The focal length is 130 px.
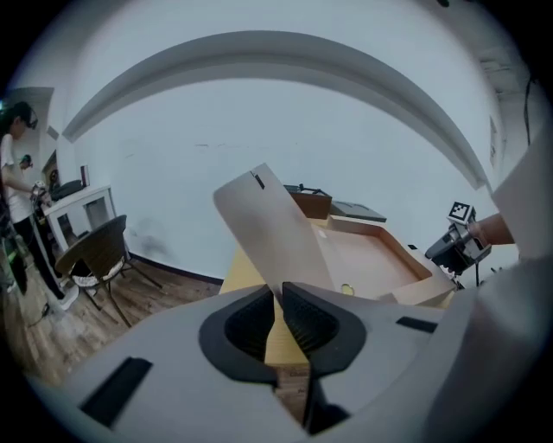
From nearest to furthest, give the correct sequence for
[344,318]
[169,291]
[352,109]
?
[344,318]
[352,109]
[169,291]

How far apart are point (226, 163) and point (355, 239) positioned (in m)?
0.631

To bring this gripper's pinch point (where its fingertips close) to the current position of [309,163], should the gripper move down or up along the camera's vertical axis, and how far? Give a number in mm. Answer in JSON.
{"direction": "up", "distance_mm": 323}

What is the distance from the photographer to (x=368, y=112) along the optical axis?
0.457 metres

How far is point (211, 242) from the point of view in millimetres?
758

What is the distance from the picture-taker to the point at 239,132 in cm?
52.8

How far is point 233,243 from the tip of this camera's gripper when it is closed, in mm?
703

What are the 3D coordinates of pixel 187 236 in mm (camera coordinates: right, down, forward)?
(-579, 109, 750)

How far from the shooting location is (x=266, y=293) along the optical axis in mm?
91

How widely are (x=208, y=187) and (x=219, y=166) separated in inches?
4.90

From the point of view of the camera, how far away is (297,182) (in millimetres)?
613

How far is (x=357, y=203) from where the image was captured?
64.4 cm

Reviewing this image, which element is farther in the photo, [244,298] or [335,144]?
[335,144]

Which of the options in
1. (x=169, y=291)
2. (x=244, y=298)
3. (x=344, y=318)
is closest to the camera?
(x=344, y=318)

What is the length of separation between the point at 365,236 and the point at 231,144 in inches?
26.69

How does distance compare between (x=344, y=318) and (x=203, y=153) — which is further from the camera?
(x=203, y=153)

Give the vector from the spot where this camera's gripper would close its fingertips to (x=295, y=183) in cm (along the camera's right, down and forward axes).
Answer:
(8.1, -22.9, 50.6)

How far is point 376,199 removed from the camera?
2.073ft

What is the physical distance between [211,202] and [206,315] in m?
0.696

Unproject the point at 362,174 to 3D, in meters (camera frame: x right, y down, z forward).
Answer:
(0.446, -0.238, 0.585)

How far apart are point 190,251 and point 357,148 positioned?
3.864 ft

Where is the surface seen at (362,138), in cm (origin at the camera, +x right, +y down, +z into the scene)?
(42.6, -40.4, 51.6)

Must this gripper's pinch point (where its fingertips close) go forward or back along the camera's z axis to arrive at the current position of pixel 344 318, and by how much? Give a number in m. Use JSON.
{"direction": "back", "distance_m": 0.058}

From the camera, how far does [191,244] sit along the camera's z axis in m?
0.771

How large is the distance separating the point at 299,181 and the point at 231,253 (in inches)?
23.14

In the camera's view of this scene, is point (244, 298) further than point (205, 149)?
No

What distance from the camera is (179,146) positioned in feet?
1.778
